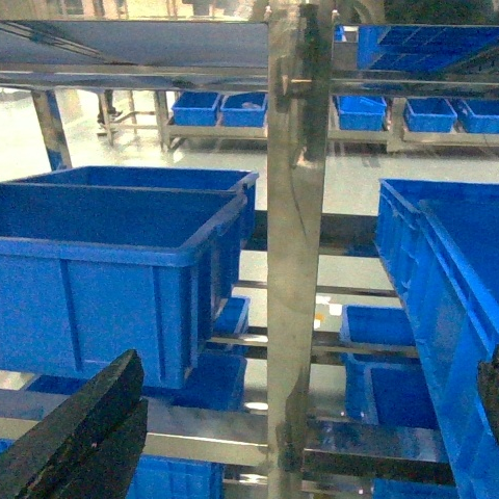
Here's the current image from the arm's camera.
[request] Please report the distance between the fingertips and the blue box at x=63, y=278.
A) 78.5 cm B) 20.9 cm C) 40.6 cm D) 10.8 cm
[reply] C
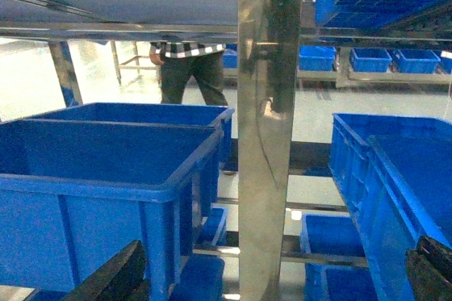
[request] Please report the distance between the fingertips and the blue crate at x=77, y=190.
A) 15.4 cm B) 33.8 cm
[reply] B
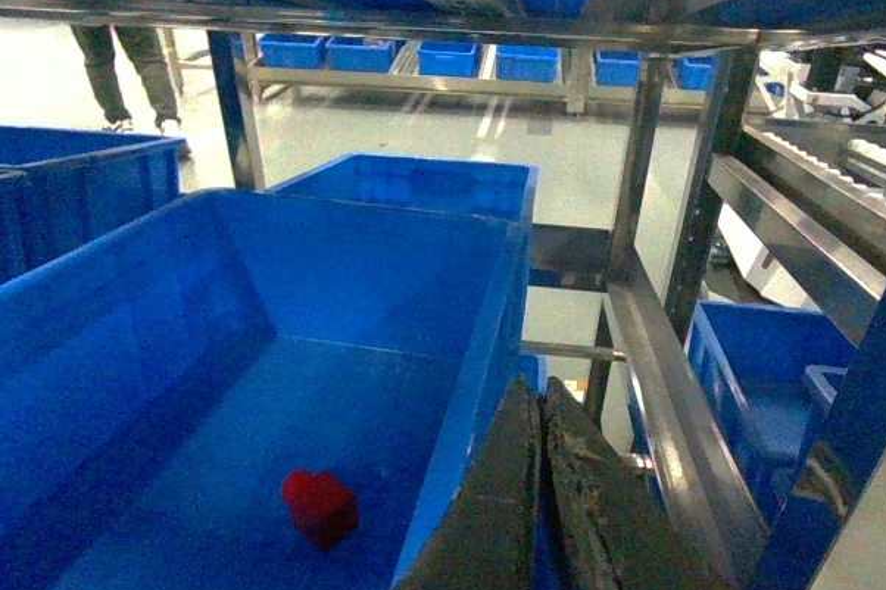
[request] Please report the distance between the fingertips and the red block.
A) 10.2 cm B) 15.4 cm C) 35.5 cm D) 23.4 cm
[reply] C
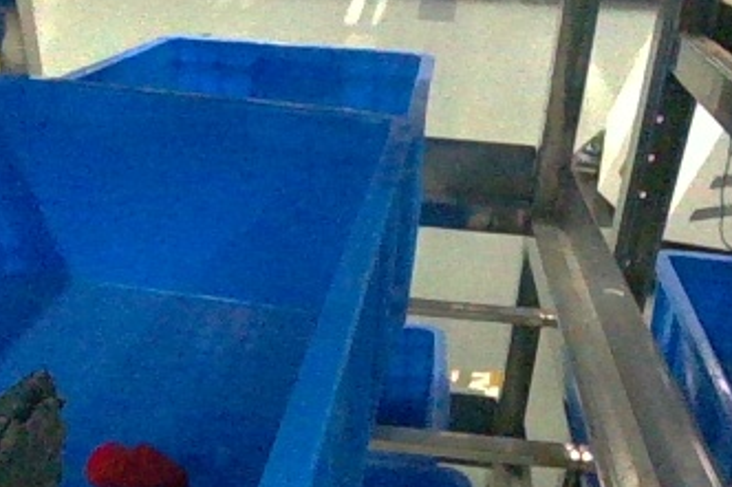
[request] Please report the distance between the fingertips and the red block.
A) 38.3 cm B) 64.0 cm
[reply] A
